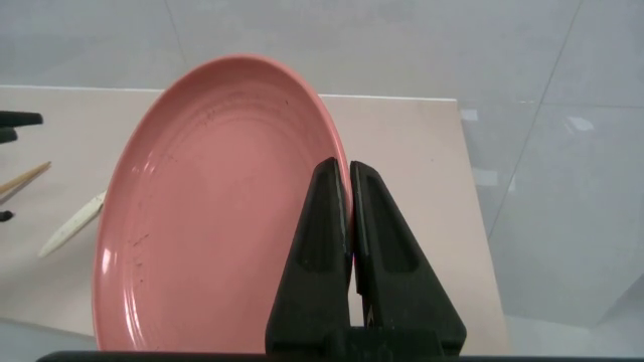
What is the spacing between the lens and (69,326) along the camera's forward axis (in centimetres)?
35.2

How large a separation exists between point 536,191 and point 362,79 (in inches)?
17.85

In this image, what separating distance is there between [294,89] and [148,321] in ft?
0.458

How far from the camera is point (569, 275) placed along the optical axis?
0.834 metres

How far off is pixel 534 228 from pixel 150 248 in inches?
33.29

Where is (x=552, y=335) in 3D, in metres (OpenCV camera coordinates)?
(0.713, 0.471, 0.985)

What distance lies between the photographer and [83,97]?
83.5 centimetres

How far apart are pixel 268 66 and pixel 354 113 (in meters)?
0.515

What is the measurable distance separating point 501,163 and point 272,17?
556 millimetres

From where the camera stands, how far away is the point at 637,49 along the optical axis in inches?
20.40

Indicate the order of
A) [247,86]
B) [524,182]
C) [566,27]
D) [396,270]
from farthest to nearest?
[524,182] > [566,27] > [247,86] > [396,270]

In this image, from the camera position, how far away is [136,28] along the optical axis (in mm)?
709

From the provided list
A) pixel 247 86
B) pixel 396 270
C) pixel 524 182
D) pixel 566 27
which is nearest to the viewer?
pixel 396 270

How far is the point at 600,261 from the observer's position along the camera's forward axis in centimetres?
78.5

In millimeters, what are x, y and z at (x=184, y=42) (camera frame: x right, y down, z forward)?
(-291, -299, 703)

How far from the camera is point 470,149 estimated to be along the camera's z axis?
2.247ft

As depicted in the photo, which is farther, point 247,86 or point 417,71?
point 417,71

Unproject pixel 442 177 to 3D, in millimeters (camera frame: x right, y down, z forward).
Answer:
(197, -6, 525)

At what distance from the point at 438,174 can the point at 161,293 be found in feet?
1.495

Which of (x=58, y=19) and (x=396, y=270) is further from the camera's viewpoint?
(x=58, y=19)

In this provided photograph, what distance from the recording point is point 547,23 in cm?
52.5

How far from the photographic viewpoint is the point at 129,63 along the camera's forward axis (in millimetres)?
769
